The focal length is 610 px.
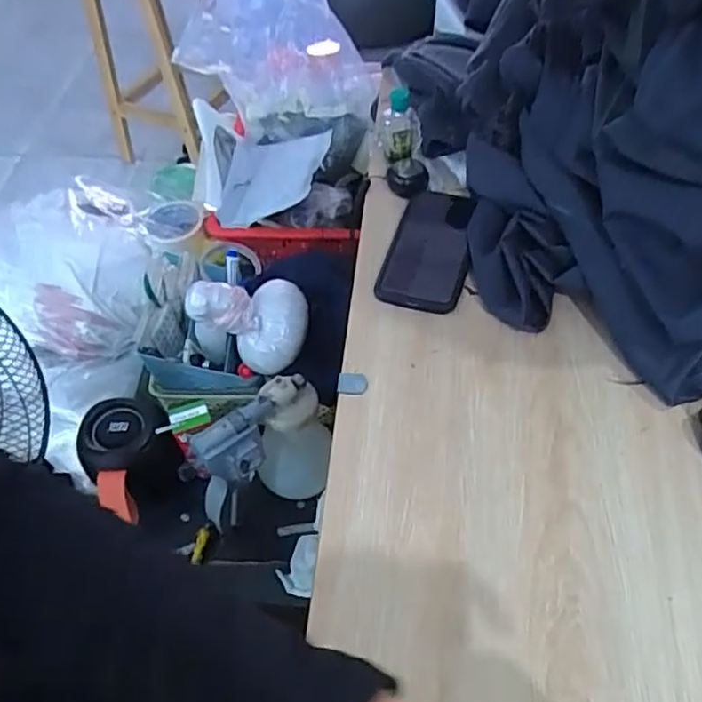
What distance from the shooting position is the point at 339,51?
1.194m

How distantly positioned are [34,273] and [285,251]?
66.8cm

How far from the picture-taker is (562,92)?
562 millimetres

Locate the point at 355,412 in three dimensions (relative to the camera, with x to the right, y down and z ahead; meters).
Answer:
(0.005, 0.051, 0.495)

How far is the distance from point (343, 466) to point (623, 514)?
21.0 cm

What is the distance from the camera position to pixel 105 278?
1.309m

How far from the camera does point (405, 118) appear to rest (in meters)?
0.649

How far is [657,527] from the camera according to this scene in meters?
0.418

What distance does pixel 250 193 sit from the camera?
101.9cm

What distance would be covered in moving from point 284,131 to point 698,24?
795mm

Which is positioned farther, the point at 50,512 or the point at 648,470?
the point at 648,470

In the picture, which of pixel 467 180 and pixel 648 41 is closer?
pixel 648 41

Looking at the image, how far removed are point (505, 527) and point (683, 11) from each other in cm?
37.3

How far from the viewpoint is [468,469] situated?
17.93 inches

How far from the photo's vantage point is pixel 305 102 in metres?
1.117

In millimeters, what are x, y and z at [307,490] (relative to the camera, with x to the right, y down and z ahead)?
(-58, 191, 823)

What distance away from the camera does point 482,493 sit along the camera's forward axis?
442mm

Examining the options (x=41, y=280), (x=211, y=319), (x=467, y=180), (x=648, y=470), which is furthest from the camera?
(x=41, y=280)

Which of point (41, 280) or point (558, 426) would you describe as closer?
point (558, 426)

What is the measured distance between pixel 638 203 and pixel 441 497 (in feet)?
0.957

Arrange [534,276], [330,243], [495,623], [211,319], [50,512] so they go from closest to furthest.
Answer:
[50,512] < [495,623] < [534,276] < [211,319] < [330,243]

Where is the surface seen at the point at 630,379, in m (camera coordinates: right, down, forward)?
(0.235, 0.025, 0.501)

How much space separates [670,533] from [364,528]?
21.9 centimetres
